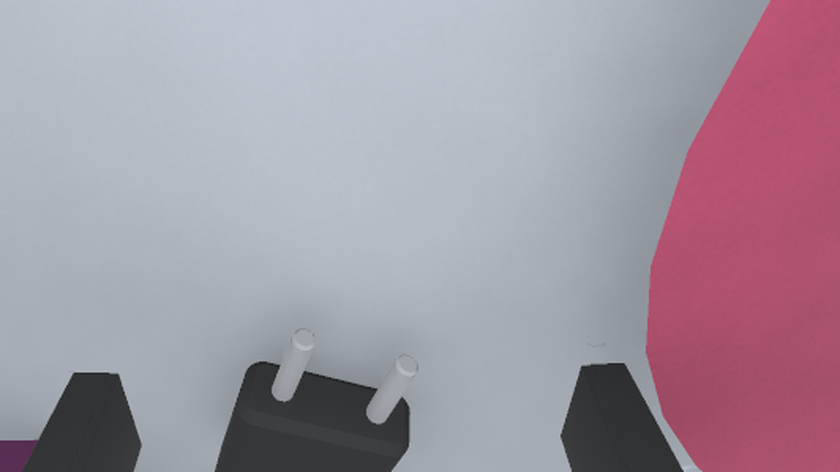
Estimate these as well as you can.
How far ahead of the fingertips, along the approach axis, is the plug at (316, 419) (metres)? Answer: 0.010 metres
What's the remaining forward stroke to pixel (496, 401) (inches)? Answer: 0.7 inches
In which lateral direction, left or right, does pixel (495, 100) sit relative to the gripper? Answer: right
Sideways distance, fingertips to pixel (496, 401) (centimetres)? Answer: right 3.0 centimetres
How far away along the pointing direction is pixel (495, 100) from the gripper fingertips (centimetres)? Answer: 1.1 centimetres
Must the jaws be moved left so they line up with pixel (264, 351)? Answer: yep
